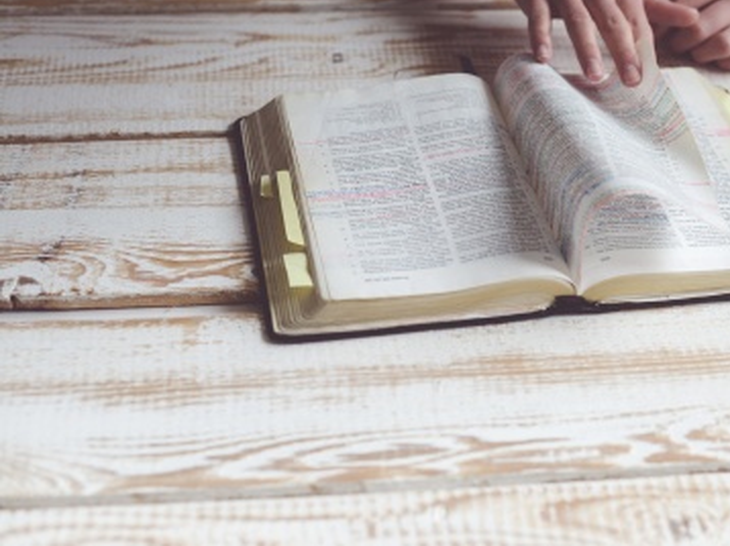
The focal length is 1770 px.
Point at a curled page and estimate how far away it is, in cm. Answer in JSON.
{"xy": [606, 159], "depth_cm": 98.0}
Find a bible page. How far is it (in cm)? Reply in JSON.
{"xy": [414, 192], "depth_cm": 101.8}
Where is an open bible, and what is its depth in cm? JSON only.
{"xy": [514, 198], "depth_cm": 101.6}
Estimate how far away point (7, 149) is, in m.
1.062
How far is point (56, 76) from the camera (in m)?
1.128
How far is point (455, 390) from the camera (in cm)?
93.3
